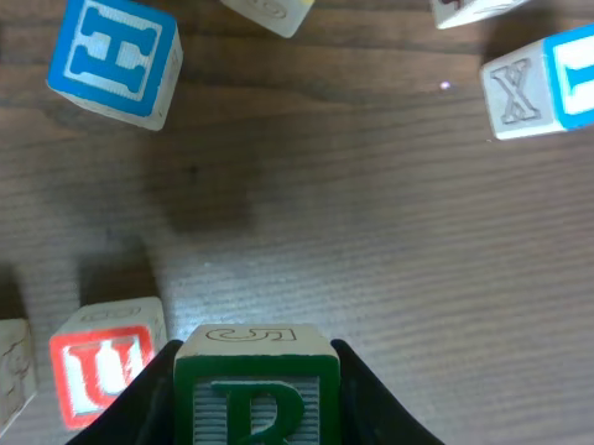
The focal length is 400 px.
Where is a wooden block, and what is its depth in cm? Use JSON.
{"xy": [110, 339], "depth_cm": 12.0}
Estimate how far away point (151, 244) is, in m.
0.15
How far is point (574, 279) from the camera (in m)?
0.17
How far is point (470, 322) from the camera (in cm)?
16.5
